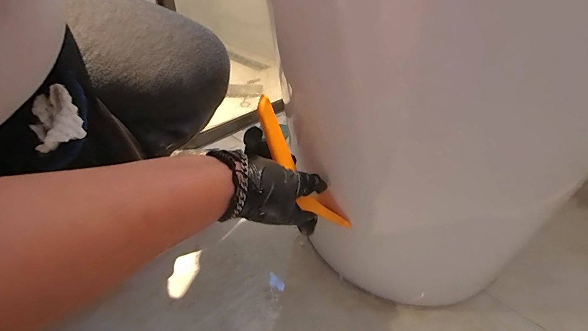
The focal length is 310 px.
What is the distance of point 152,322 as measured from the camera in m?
0.41

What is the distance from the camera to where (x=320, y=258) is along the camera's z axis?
48.6 centimetres

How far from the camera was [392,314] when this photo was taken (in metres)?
0.42

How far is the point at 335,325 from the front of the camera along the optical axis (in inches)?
15.93

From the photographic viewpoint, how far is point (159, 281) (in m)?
0.45

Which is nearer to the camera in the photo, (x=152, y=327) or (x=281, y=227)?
(x=152, y=327)

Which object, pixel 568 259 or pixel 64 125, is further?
pixel 568 259

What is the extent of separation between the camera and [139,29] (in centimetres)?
35.9

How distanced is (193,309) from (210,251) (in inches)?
3.53

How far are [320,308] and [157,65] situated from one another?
370 millimetres

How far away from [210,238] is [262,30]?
1072mm

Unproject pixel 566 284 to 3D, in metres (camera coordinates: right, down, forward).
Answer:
(0.405, 0.177, 0.467)

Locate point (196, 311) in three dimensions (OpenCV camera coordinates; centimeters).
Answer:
(-13.2, 19.9, 42.7)

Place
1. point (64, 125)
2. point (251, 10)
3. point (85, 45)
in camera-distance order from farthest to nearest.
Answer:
point (251, 10)
point (85, 45)
point (64, 125)

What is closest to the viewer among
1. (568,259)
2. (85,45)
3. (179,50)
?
(85,45)

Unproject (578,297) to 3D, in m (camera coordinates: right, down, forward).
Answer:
(0.409, 0.189, 0.451)

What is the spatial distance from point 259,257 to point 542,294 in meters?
0.41

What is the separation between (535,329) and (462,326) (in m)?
0.09

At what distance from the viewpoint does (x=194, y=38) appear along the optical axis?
1.305 feet

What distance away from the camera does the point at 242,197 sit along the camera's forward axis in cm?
24.4

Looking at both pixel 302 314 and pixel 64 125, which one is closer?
pixel 64 125

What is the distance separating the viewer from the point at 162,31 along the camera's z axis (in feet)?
1.23

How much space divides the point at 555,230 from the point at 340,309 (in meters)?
0.42
